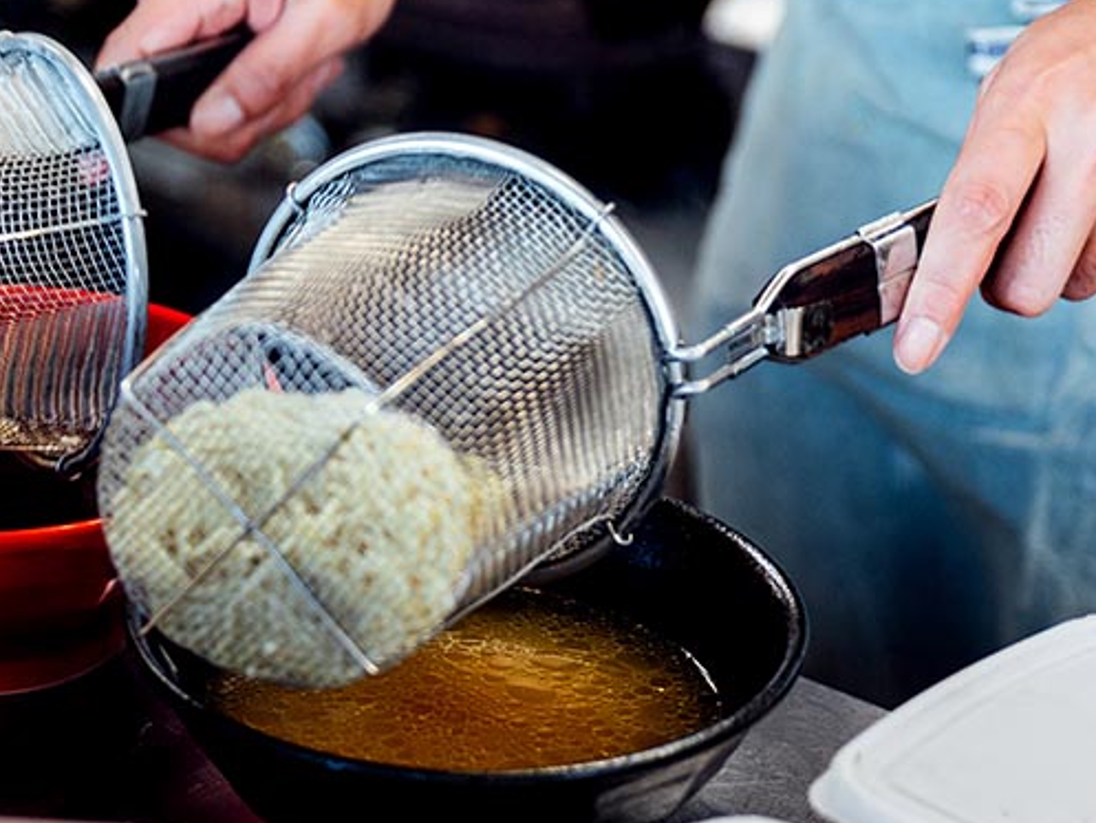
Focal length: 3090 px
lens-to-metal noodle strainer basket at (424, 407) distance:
0.960 m
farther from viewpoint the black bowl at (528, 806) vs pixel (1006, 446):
pixel (1006, 446)
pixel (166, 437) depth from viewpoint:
0.945 m
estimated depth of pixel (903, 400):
1.366 m
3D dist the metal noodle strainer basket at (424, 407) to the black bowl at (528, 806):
0.135 m
